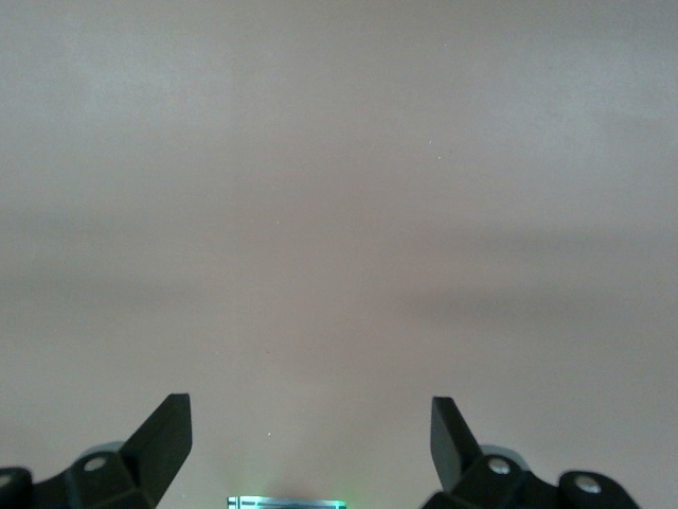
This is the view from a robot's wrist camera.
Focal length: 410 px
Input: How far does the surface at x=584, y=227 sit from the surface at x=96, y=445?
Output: Approx. 78.7 cm.
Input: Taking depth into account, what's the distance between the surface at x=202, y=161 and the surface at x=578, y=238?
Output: Approx. 50.5 cm.
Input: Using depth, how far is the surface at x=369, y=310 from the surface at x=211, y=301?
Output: Approx. 22.1 cm.
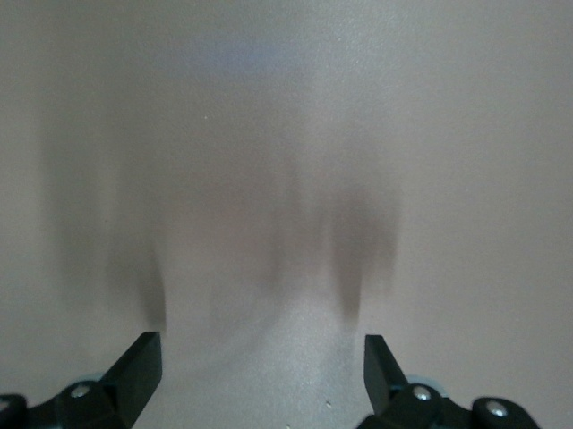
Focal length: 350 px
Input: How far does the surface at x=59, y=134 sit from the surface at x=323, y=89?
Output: Approx. 11.3 cm.
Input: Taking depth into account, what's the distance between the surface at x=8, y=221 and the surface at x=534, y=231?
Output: Approx. 23.8 cm.
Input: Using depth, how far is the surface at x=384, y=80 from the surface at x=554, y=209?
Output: Approx. 10.3 cm.
